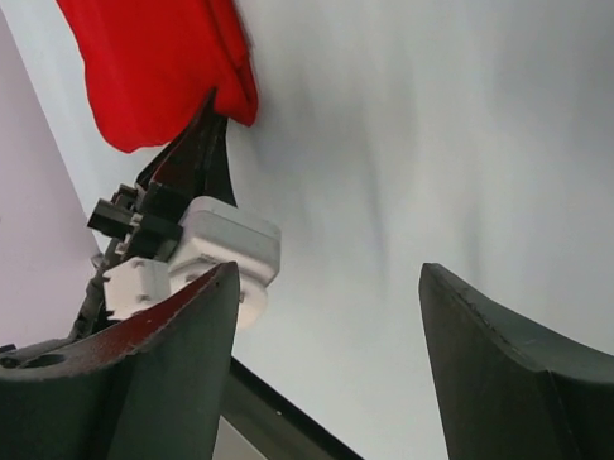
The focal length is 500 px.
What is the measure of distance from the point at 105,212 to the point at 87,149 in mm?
452

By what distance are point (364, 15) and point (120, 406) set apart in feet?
0.68

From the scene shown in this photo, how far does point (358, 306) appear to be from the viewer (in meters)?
0.34

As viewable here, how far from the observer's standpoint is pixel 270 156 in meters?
0.34

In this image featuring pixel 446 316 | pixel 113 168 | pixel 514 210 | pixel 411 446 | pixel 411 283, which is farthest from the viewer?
pixel 113 168

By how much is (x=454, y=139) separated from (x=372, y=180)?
0.06 m

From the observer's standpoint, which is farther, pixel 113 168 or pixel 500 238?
pixel 113 168

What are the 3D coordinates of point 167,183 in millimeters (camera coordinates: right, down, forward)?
(-75, -25, 269)

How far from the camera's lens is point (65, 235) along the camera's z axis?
2.845ft

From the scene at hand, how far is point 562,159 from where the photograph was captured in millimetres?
186

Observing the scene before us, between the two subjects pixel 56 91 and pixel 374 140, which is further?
pixel 56 91

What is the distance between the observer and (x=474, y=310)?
101mm

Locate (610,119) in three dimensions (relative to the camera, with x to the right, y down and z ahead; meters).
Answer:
(0.107, -0.039, 0.167)

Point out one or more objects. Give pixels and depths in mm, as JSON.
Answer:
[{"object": "shirt", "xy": [142, 23], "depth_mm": 357}]

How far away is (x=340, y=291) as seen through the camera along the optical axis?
34.5 cm

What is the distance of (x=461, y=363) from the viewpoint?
0.341 ft

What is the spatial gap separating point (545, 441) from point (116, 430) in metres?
0.06

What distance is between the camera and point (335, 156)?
0.29m
